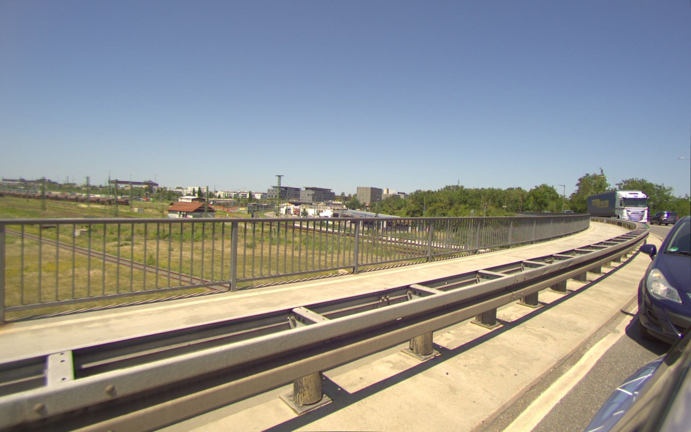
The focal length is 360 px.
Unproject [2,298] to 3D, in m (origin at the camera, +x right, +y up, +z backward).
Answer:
(-28.87, -7.09, -30.46)

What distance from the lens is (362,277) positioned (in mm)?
45301

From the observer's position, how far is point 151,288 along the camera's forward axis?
3561 cm

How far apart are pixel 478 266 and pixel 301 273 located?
3925 centimetres

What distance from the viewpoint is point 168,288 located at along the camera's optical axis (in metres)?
35.9

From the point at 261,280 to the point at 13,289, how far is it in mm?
22741

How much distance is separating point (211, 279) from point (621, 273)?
40.3 metres

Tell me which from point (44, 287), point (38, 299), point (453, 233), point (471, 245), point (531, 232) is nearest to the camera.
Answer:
point (453, 233)

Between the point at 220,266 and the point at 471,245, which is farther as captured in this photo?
the point at 220,266

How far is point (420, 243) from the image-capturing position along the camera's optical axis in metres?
7.79

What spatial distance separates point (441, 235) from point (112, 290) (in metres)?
36.2

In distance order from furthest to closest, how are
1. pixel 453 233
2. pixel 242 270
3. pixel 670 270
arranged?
1. pixel 242 270
2. pixel 453 233
3. pixel 670 270

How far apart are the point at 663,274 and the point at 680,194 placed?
9201 centimetres

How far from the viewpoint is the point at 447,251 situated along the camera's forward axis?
28.2ft

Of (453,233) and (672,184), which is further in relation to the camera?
(672,184)

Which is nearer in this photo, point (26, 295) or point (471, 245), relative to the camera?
point (471, 245)

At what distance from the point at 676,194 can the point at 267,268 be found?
8017 cm

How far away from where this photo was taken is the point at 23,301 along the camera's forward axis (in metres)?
30.0

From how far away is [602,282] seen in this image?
685 centimetres

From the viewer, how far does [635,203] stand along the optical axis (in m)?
42.3

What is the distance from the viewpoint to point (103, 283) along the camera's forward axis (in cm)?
3657

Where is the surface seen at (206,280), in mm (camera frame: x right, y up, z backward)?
(-15782, -7691, -41809)

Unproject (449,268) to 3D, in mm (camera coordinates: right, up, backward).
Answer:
(2226, -1111, -7331)
